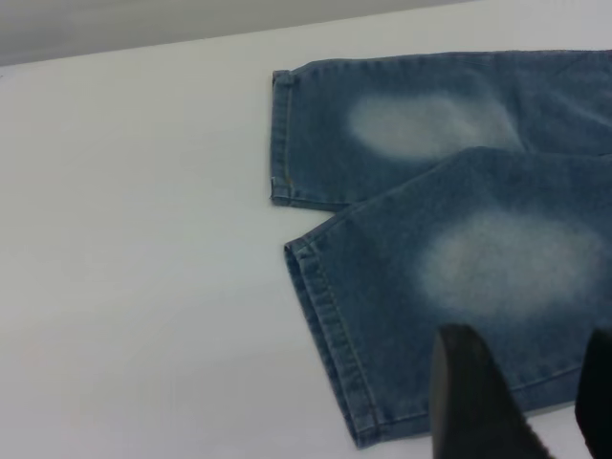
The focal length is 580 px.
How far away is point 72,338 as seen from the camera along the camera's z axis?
46.1cm

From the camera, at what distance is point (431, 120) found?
0.595 m

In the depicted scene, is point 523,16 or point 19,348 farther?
point 523,16

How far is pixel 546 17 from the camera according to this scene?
710 mm

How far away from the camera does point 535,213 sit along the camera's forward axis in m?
0.491

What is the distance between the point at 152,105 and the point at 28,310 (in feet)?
0.827

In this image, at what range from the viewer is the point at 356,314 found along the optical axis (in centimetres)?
46.5

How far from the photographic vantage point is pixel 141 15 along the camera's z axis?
688mm

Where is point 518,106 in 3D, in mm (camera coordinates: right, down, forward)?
(208, -131, 594)

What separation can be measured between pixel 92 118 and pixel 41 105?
60 mm

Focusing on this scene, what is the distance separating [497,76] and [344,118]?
0.175 m

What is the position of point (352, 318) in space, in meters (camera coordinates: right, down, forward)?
(0.032, 0.065, 0.463)

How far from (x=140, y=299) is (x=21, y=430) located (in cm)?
12.5

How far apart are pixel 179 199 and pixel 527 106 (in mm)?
354

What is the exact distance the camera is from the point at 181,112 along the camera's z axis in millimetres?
614

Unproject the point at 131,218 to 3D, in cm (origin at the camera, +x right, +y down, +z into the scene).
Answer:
(-16.3, -1.7, 53.1)

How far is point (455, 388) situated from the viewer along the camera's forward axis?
115mm

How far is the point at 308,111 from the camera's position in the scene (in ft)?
1.998

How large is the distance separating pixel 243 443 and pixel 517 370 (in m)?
0.203

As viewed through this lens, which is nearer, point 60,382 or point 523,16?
point 60,382

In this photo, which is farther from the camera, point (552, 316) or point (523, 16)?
point (523, 16)
